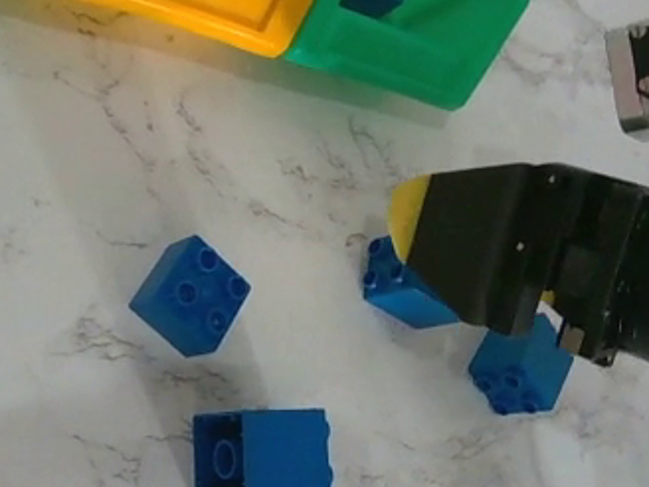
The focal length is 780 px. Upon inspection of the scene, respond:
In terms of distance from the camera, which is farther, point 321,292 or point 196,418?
point 321,292

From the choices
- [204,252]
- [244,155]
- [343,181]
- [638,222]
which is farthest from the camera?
[343,181]

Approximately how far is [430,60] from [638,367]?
27.3 centimetres

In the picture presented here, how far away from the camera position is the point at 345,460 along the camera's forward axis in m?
0.34

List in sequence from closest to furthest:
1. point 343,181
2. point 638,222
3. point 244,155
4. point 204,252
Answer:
point 638,222
point 204,252
point 244,155
point 343,181

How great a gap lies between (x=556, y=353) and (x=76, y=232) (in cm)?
25.1

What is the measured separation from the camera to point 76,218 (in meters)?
0.28

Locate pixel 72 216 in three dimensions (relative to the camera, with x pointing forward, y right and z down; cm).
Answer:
(27.5, -9.2, -1.0)

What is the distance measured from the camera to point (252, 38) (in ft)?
1.01

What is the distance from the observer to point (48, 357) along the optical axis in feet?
0.85

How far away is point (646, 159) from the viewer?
2.024ft

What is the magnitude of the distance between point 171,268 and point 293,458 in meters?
0.08

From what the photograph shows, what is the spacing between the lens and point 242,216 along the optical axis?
1.079ft

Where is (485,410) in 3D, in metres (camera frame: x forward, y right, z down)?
(0.410, 0.081, 0.084)

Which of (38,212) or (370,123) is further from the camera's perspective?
(370,123)

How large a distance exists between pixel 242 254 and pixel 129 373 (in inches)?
2.83

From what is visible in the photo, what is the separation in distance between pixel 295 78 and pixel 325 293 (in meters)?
0.10

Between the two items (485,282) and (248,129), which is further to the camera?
(248,129)

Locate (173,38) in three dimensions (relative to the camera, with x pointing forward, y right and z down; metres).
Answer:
(0.324, -0.065, -0.088)

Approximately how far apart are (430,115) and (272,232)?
0.14 meters

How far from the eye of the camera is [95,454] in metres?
0.26

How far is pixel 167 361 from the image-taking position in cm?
28.9

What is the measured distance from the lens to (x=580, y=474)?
1.486 ft
